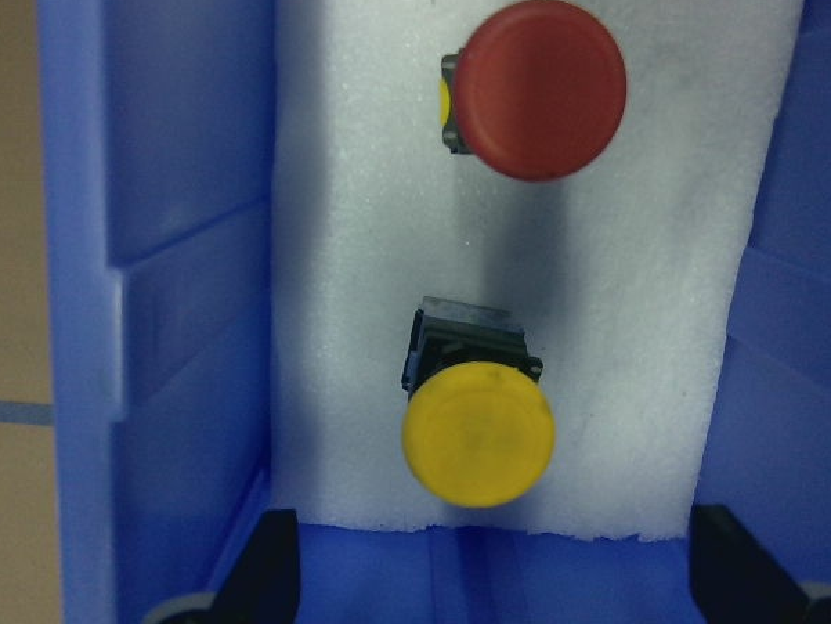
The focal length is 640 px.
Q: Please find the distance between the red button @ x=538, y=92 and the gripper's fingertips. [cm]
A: 10.4
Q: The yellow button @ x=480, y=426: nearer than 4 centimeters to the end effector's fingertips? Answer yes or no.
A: Yes
